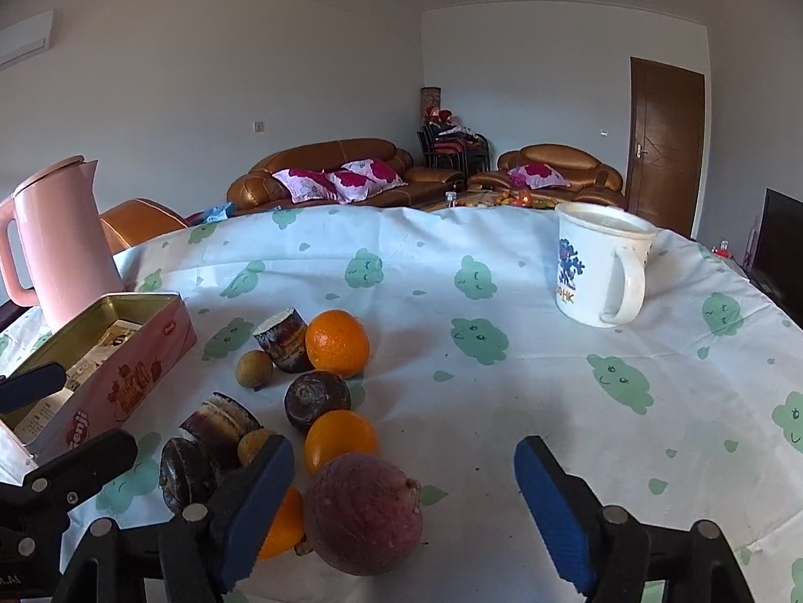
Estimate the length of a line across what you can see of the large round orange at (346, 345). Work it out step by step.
Actual span ≈ 4.6 cm
Edges: (306, 331), (371, 354)
Span in the image = √((371 - 306)² + (354 - 331)²) = 69 px
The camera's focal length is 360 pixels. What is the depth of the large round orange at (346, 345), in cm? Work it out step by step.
Depth = focal length × actual span / span in the image = 360 × 4.6 / 69 = 24.0 cm
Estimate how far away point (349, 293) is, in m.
0.349
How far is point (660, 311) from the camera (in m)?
0.284
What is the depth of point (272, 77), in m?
2.245
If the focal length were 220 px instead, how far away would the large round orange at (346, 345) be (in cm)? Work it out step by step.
Depth = focal length × actual span / span in the image = 220 × 4.6 / 69 = 14.7 cm
